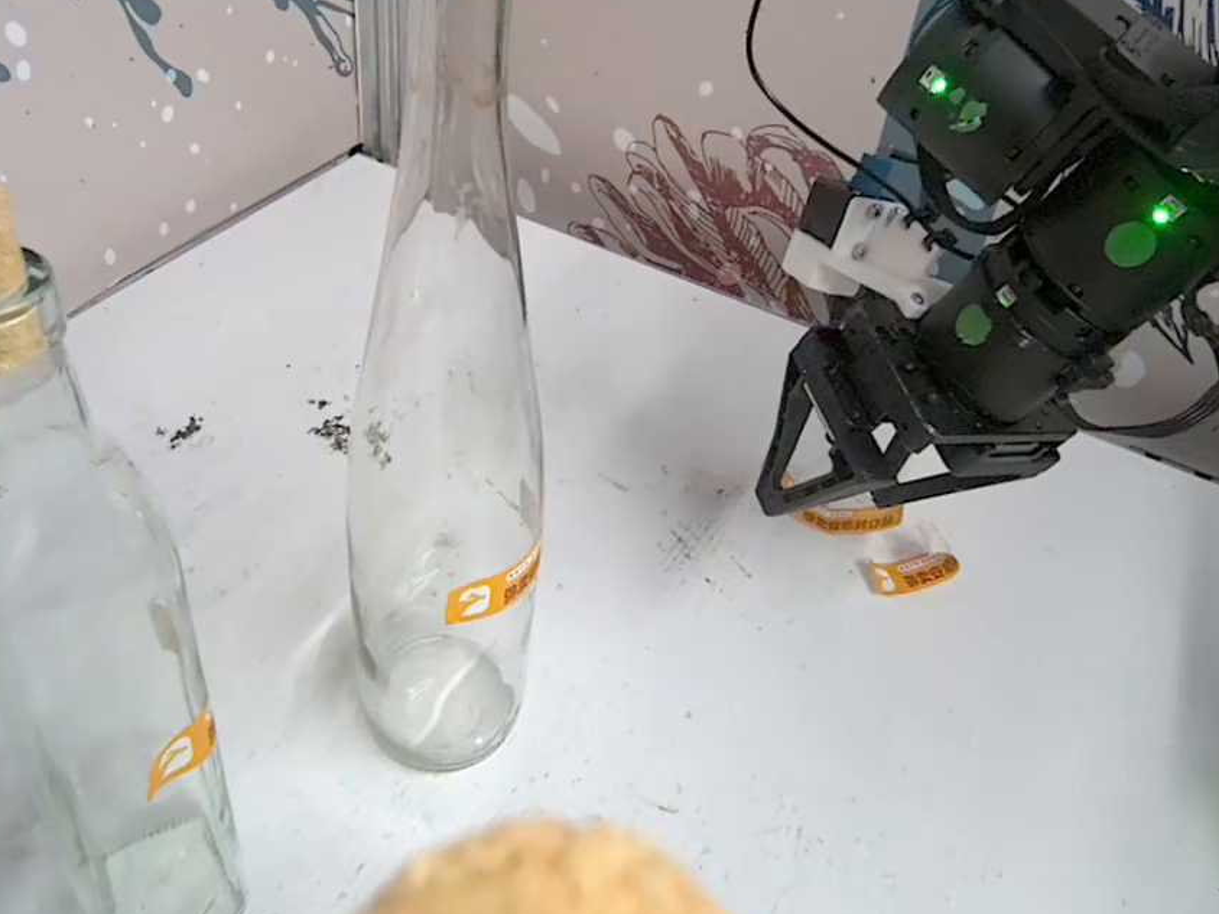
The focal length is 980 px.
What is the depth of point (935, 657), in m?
0.487
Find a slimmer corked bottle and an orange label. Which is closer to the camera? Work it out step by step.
Slimmer corked bottle: at (59, 540), depth ≈ 24.1 cm
Orange label: at (493, 594), depth ≈ 35.4 cm
Compare the depths: 24.1 < 35.4
Answer: slimmer corked bottle
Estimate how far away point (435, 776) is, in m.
0.424
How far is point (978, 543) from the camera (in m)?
0.548
